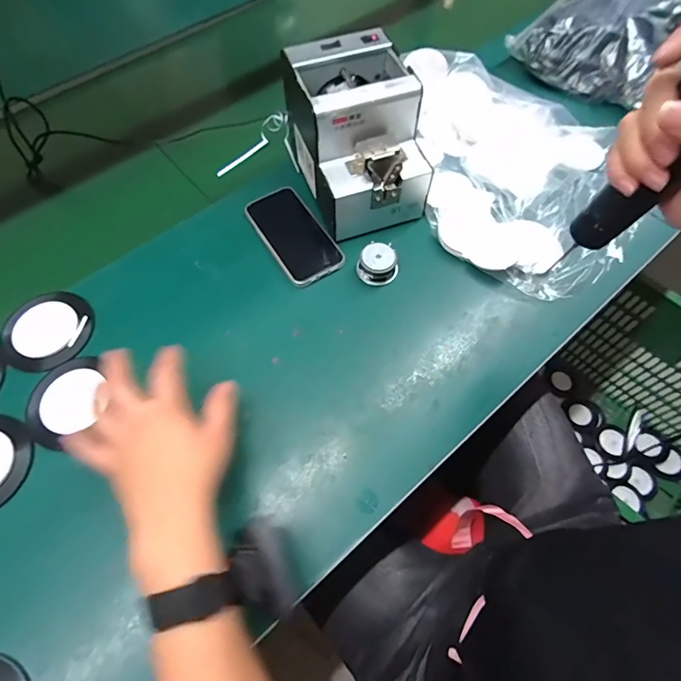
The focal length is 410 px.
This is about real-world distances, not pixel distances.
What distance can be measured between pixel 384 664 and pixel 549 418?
36.6cm

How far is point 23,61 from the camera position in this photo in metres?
0.971

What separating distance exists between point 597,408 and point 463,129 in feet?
3.166

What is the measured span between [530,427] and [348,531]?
1.033 feet

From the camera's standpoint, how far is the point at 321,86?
19.03 inches

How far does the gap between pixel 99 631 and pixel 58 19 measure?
1.224 metres

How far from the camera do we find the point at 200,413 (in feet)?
1.170

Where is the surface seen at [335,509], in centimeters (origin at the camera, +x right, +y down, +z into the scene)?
(-0.4, 16.1, 39.4)

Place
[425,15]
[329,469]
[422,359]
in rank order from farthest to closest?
[425,15] → [422,359] → [329,469]

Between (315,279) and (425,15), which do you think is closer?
(315,279)

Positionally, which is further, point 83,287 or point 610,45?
point 610,45

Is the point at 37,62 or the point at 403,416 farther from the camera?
the point at 37,62

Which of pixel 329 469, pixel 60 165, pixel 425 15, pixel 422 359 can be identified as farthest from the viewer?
pixel 425 15

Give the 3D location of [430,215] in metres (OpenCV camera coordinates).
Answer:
(0.117, -0.163, 0.536)

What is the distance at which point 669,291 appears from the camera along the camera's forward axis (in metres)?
0.871

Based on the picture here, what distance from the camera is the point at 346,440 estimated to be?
425mm

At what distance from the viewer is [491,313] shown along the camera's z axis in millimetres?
490

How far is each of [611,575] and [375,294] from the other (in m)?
0.340

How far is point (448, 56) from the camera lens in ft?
1.964

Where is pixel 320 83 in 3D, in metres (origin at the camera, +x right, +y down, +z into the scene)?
(-0.023, -0.299, 0.481)

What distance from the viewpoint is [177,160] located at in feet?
2.023

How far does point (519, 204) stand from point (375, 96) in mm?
232

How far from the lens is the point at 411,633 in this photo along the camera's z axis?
46.9 centimetres
